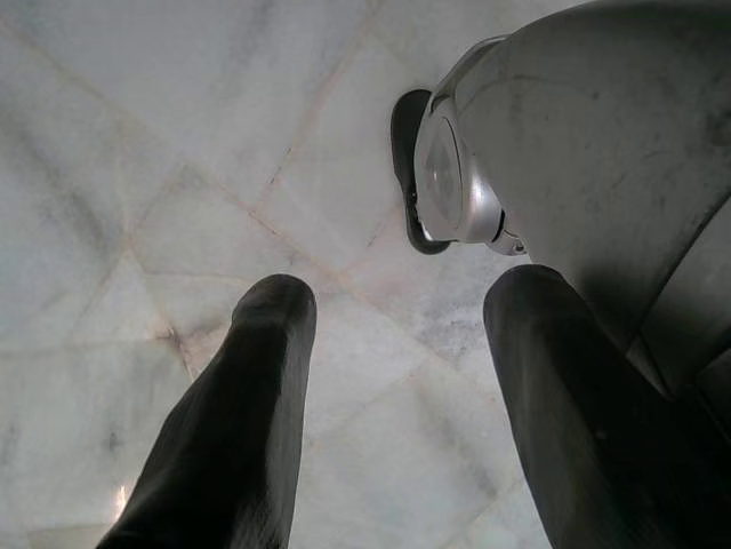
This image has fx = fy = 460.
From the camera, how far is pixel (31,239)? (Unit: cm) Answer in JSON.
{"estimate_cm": 60.4}
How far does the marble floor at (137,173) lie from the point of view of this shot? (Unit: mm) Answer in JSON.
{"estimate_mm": 570}
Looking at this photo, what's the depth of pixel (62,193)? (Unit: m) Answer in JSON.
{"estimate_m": 0.582}
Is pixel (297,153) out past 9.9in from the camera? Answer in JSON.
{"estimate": true}
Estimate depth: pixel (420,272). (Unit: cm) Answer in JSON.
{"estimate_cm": 59.8}
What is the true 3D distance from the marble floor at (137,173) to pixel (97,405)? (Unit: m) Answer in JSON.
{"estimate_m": 0.359}
